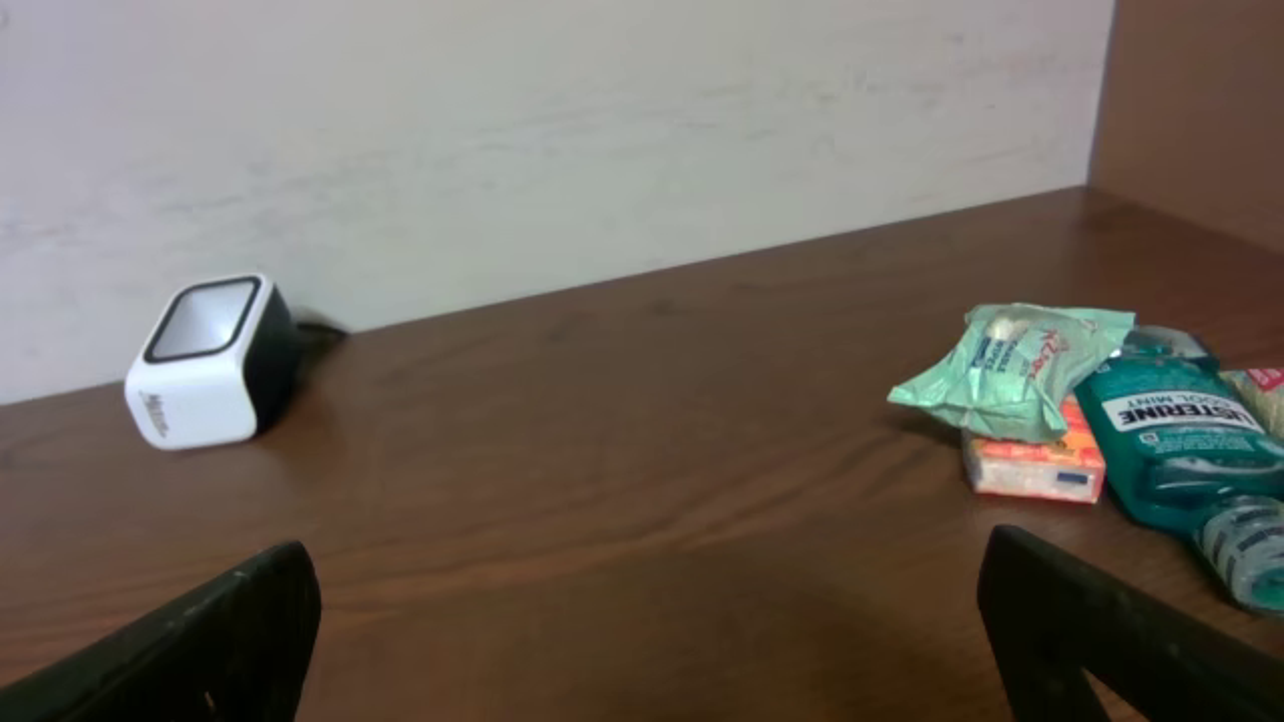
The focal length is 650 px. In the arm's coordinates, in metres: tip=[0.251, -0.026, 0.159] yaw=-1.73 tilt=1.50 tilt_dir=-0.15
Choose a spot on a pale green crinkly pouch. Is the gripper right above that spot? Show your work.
Pale green crinkly pouch: at (1014, 362)
Going straight down, the gripper lands: below the image
Offset right in the image ≈ 0.167 m
Offset up in the image ≈ 0.208 m
Image right, in the arm's axes = (cos(yaw), sin(yaw)) = (cos(-1.73), sin(-1.73)) = (-0.159, -0.987)
Image up, in the arm's axes = (-sin(yaw), cos(yaw)) = (0.987, -0.159)
Move = offset right × image right + offset up × image up = 0.167 × (-0.159, -0.987) + 0.208 × (0.987, -0.159) = (0.179, -0.198) m
Target = tip + move = (0.251, -0.026) + (0.179, -0.198) = (0.430, -0.224) m
Length of the move = √(0.179² + (-0.198)²) = 0.267 m
Lined up (within 0.02 m)? 0.267 ≥ 0.02, so no
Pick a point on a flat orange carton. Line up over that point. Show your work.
Flat orange carton: at (1034, 466)
Going straight down, the gripper lands: below the image
Offset right in the image ≈ 0.167 m
Offset up in the image ≈ 0.179 m
Image right, in the arm's axes = (cos(yaw), sin(yaw)) = (cos(-1.73), sin(-1.73)) = (-0.159, -0.987)
Image up, in the arm's axes = (-sin(yaw), cos(yaw)) = (0.987, -0.159)
Move = offset right × image right + offset up × image up = 0.167 × (-0.159, -0.987) + 0.179 × (0.987, -0.159) = (0.150, -0.193) m
Target = tip + move = (0.251, -0.026) + (0.150, -0.193) = (0.401, -0.219) m
Length of the move = √(0.150² + (-0.193)²) = 0.244 m
Lined up already (within 0.02 m)? 0.244 ≥ 0.02, so no
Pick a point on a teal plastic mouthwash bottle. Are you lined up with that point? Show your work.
Teal plastic mouthwash bottle: at (1186, 452)
Going straight down, the gripper lands: below the image
Offset right in the image ≈ 0.219 m
Offset up in the image ≈ 0.160 m
Image right, in the arm's axes = (cos(yaw), sin(yaw)) = (cos(-1.73), sin(-1.73)) = (-0.159, -0.987)
Image up, in the arm's axes = (-sin(yaw), cos(yaw)) = (0.987, -0.159)
Move = offset right × image right + offset up × image up = 0.219 × (-0.159, -0.987) + 0.160 × (0.987, -0.159) = (0.123, -0.242) m
Target = tip + move = (0.251, -0.026) + (0.123, -0.242) = (0.374, -0.268) m
Length of the move = √(0.123² + (-0.242)²) = 0.271 m
Lined up (within 0.02 m)? 0.271 ≥ 0.02, so no
